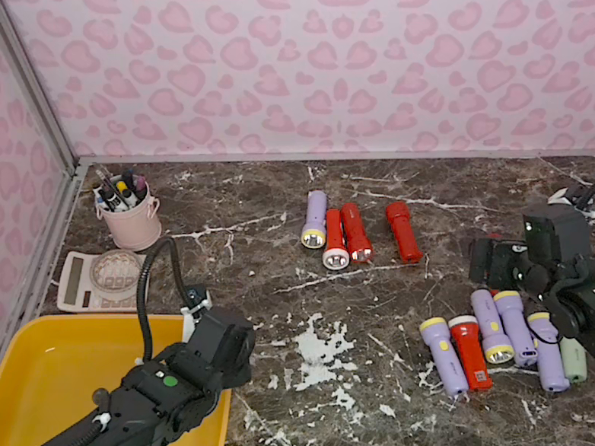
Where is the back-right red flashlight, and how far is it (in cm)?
(397, 212), 109.9 cm
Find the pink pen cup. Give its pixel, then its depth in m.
(135, 228), 1.056 m
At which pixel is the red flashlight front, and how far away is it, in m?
(469, 342), 0.929 m
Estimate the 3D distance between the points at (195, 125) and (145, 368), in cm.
68.3
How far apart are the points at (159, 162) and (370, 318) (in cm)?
58.1
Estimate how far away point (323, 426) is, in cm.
87.1
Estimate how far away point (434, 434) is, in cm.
86.3
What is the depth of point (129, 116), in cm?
118.7
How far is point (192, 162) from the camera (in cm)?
123.1
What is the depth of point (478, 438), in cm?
85.6
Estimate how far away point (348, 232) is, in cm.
107.1
